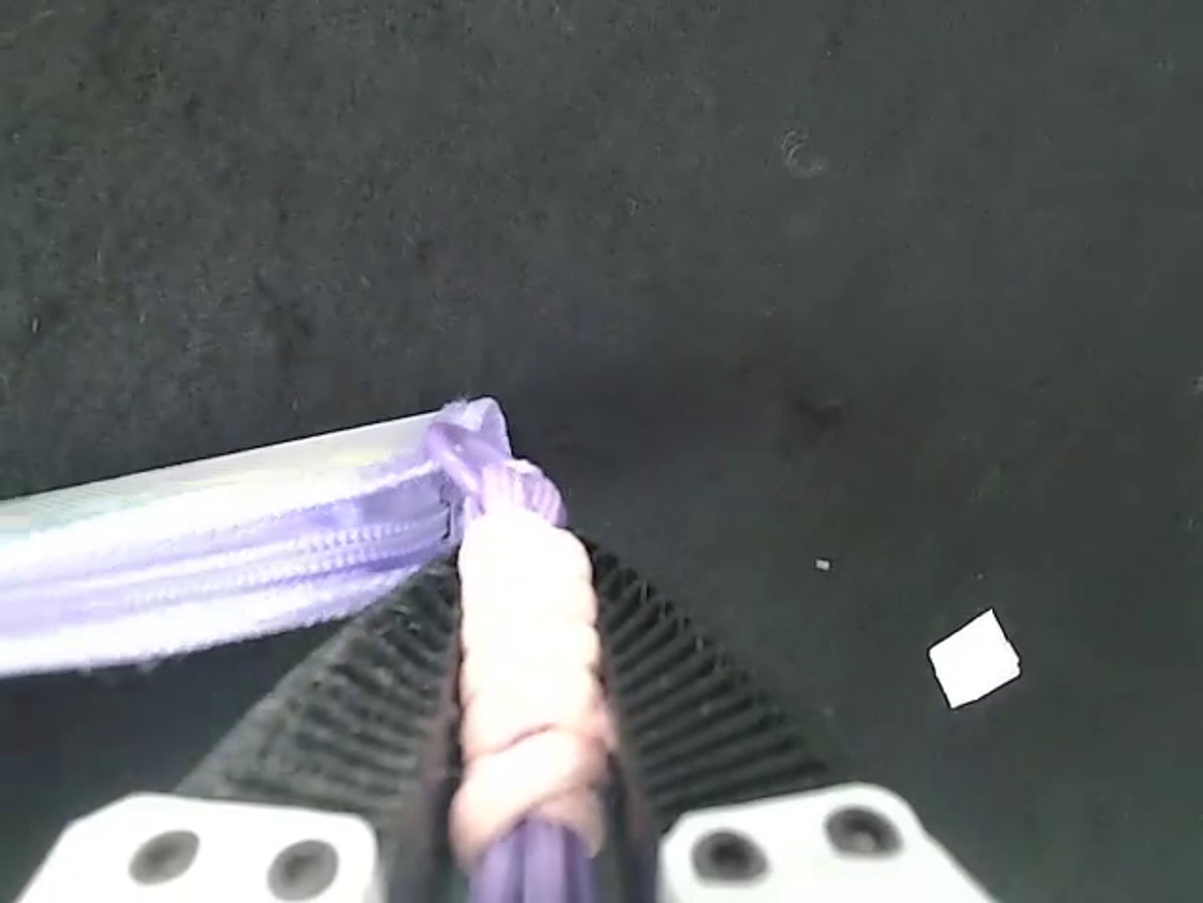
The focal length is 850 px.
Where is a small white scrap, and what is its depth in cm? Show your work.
Location: (976, 659)
Endpoints: (938, 681), (1008, 641)
Apparent span = √((1008 − 938)² + (681 − 641)²) = 81 px
Real span ≈ 2.5 cm
Distance = focal length × real span / apparent span = 850 × 2.5 / 81 = 26.2 cm
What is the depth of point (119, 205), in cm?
22.5
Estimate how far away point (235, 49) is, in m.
0.222
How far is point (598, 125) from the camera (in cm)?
23.0
